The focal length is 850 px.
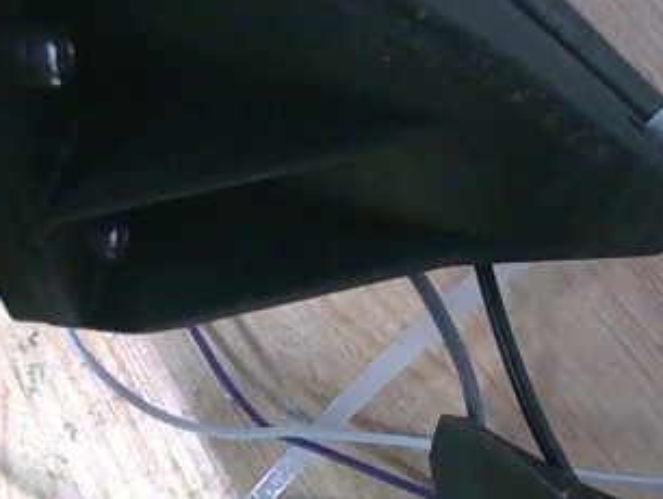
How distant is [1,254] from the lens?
0.10m

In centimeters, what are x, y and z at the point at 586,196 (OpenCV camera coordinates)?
(3.1, -0.6, 10.9)

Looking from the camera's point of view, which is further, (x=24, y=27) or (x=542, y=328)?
(x=542, y=328)

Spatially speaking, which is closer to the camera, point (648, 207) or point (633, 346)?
point (648, 207)

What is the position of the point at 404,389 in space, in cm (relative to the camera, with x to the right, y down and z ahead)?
(1.4, 2.7, 16.7)

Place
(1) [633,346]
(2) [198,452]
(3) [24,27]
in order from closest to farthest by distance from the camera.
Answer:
(3) [24,27] → (1) [633,346] → (2) [198,452]

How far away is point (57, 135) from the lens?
0.09m

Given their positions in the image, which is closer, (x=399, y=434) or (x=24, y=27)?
(x=24, y=27)

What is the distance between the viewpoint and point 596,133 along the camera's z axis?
10.0 centimetres

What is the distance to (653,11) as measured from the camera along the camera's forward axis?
162 mm

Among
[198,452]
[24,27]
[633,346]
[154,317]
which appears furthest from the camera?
[198,452]

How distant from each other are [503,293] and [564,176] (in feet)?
0.20

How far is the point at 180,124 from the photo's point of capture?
96 mm

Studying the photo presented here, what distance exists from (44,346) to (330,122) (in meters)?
0.12

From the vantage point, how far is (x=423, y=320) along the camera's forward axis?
0.17 m

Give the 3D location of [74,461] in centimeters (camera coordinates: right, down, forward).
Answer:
(-5.9, 4.9, 18.8)

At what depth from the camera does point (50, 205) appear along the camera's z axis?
3.64 inches

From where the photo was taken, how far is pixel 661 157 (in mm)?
107

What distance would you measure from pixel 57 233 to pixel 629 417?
10.7 cm

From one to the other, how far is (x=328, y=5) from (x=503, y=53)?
0.78 inches

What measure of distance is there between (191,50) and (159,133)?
0.01 meters

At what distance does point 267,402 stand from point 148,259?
0.232 ft

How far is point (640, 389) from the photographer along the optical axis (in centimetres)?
15.5
